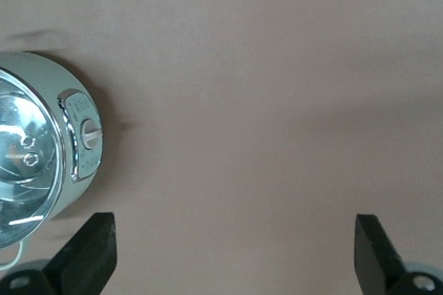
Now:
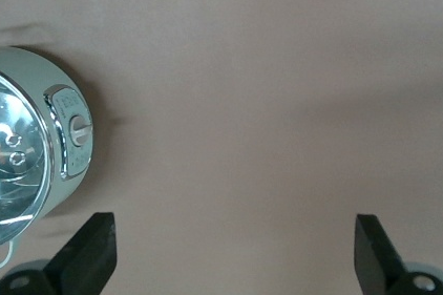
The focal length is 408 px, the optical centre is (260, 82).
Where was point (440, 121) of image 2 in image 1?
[441, 130]
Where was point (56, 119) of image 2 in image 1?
[68, 122]
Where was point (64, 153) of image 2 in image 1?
[75, 156]
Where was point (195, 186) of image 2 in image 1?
[201, 190]
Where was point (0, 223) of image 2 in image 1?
[10, 223]
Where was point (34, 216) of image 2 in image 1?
[44, 217]
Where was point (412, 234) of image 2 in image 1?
[412, 241]
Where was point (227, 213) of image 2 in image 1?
[231, 218]
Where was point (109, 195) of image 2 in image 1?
[116, 198]
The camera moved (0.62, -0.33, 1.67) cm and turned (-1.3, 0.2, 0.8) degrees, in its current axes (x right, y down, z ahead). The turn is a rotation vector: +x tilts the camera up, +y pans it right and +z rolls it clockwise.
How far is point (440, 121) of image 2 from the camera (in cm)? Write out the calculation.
Match in image 1: (441, 130)
Lens distortion: small
With the camera's turn undone = (441, 130) rotated by (1.3, -0.2, -0.8) degrees = (439, 118)
Shift in y = 118 − 121 = -3 px, too small to triangulate
Depth by eye ≈ 61.0 cm
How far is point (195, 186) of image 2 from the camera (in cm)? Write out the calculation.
Match in image 1: (201, 190)
Lens distortion: small
With the camera's turn undone = (201, 190) rotated by (1.3, -0.2, -0.8) degrees = (201, 181)
Shift in x = 201 − 195 = 6 px, too small to triangulate
Depth by eye ≈ 62.3 cm
